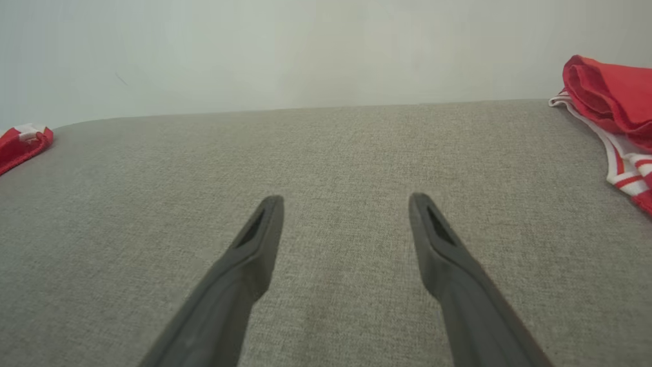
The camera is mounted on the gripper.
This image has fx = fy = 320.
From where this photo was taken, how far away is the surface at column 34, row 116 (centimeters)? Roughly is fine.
Its depth is about 78 centimeters.
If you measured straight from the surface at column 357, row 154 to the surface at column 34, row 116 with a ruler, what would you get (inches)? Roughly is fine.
Around 35 inches, point to point.
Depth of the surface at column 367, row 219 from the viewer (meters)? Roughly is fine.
Estimated at 0.18 meters.
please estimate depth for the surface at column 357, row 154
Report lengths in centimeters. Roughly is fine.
24 centimeters from the camera.
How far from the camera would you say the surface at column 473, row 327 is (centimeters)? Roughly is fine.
Somewhere near 6 centimeters.
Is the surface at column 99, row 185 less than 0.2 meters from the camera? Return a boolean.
false
